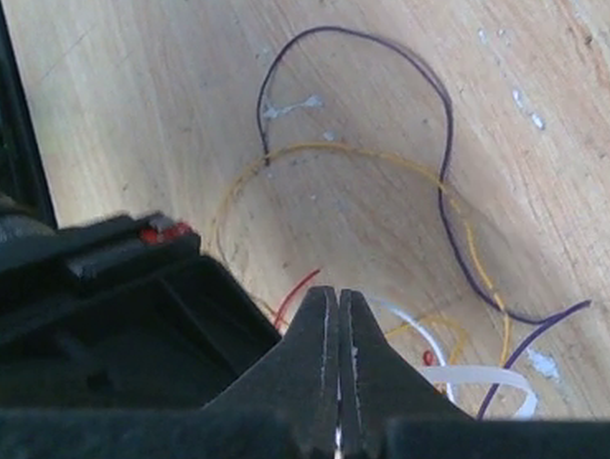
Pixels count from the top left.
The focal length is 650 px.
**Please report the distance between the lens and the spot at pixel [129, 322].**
8.5 inches.

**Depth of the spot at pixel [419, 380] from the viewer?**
3.6 inches.

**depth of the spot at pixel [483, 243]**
11.3 inches.

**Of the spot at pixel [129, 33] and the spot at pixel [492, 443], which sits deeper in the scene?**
The spot at pixel [129, 33].

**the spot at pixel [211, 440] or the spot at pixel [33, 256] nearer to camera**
The spot at pixel [211, 440].

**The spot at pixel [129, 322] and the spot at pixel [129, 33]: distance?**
12.0 inches.

